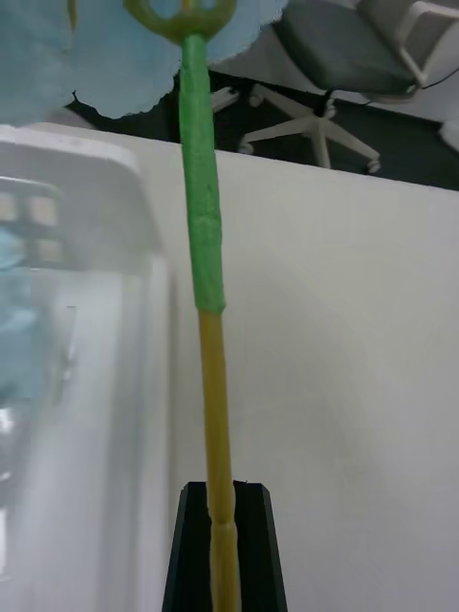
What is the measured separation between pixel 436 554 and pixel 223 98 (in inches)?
71.20

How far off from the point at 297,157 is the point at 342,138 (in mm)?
206

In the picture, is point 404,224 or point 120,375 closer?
point 120,375

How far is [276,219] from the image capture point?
413 millimetres

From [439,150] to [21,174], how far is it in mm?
2399

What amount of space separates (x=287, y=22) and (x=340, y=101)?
0.894m

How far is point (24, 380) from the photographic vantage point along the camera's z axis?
0.251 meters

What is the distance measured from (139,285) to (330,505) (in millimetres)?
225

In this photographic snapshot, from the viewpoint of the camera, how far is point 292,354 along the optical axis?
1.098ft

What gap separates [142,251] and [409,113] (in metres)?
2.365

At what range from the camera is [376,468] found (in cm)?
30.3

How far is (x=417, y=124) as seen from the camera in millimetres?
2148

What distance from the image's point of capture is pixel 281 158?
164.4 cm

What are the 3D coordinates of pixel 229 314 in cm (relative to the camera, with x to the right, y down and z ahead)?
(0.1, 0.7, 33.8)

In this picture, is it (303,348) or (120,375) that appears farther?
(303,348)

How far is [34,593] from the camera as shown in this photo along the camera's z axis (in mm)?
204

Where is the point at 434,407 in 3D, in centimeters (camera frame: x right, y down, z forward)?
(19.3, 9.5, 34.7)

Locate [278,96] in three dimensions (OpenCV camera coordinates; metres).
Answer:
(0.231, -0.952, 1.683)

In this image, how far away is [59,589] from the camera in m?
0.207

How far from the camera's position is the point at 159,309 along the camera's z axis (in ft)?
0.904

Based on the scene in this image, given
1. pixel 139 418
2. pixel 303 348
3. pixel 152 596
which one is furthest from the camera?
pixel 303 348

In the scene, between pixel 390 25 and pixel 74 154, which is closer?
pixel 74 154

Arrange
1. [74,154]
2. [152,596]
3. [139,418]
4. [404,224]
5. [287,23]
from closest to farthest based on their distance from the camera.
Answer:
[152,596] < [74,154] < [139,418] < [404,224] < [287,23]
